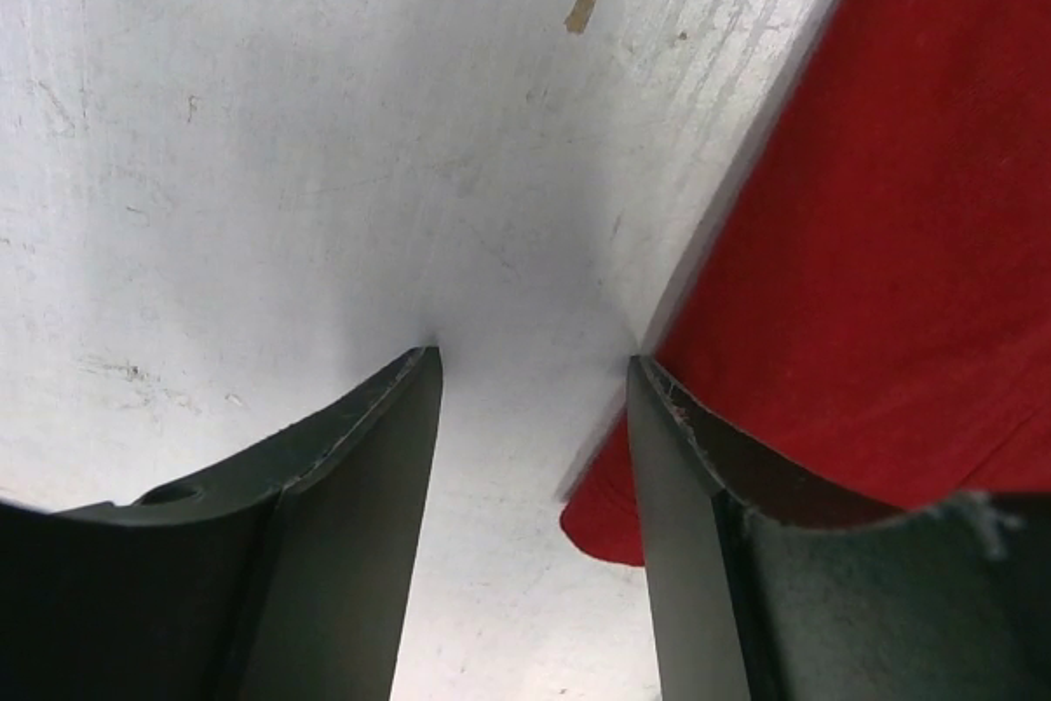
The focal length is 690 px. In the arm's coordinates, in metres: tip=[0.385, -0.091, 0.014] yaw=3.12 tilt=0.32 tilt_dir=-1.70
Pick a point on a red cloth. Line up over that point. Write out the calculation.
Red cloth: pixel (908, 213)
Going straight down, the gripper lands at: (531, 359)
Error right in the image ≈ 0.071 m
Error up in the image ≈ 0.039 m
Image right, in the arm's axes = (cos(yaw), sin(yaw)) = (cos(3.12), sin(3.12)) = (-1.000, 0.022)
Image up, in the arm's axes = (-sin(yaw), cos(yaw)) = (-0.022, -1.000)
Move = error right × image right + error up × image up = 0.071 × (-1.000, 0.022) + 0.039 × (-0.022, -1.000) = (-0.072, -0.037) m
Target = tip + move = (0.385, -0.091) + (-0.072, -0.037) = (0.313, -0.128) m
Length of the move = √((-0.072)² + (-0.037)²) = 0.081 m
Lined up to begin with (within 0.02 m)? 0.081 ≥ 0.02, so no
